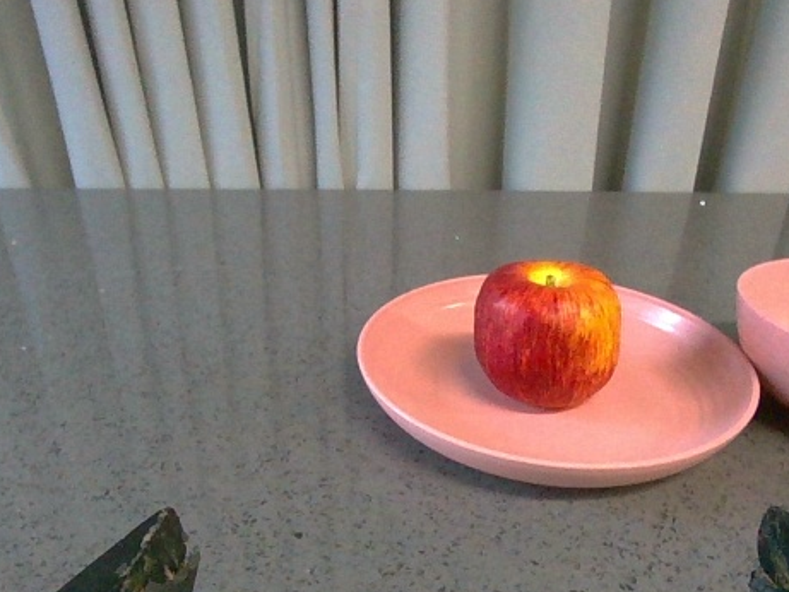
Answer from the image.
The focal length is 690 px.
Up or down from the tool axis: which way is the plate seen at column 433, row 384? down
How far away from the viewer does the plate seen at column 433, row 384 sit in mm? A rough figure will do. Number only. 352
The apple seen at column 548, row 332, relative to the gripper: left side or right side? right
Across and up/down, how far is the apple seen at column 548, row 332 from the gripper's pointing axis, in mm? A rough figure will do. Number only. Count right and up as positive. [56, -63]
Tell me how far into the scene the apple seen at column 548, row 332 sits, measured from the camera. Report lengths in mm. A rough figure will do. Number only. 295
